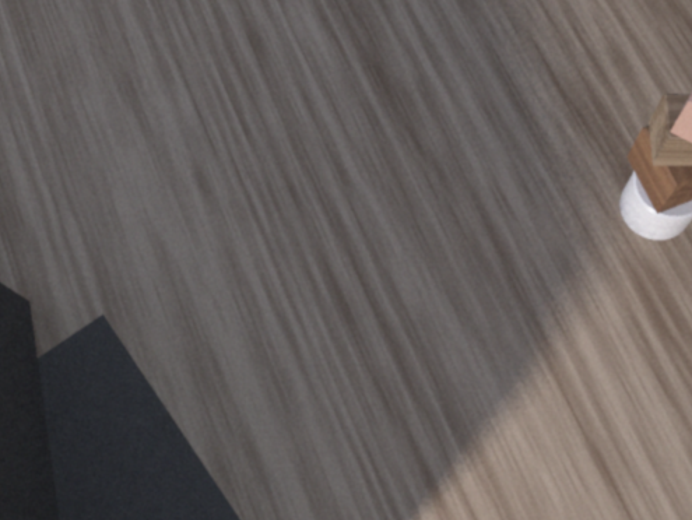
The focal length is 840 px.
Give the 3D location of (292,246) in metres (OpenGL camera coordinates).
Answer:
(-0.032, 0.008, -0.527)

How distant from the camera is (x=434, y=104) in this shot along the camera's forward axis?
0.552 metres

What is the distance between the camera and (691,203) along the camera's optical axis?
0.475 meters

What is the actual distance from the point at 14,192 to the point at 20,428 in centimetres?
16.3

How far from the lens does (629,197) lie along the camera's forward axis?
19.40 inches

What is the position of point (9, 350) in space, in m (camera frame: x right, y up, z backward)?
(-0.182, -0.049, -0.480)

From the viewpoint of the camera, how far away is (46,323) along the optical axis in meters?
0.523

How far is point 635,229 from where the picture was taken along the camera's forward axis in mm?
507

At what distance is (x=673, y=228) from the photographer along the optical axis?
0.488 m

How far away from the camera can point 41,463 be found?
48.1cm

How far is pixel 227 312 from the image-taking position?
0.516 meters

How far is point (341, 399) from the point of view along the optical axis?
0.493 m

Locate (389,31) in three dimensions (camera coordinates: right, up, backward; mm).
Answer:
(30, 156, -572)
